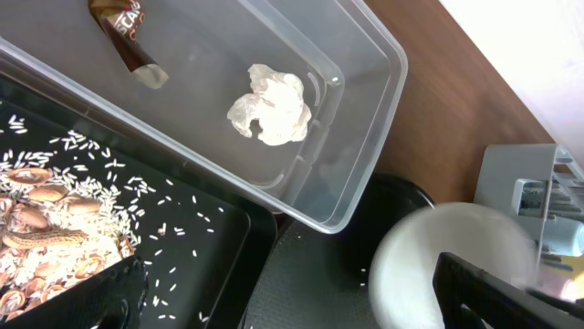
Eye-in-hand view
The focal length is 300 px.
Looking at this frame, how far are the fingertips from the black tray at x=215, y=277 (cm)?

About 21.8 centimetres.

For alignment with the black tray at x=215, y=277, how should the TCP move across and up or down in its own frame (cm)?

Left 7.4 centimetres, down 15.1 centimetres.

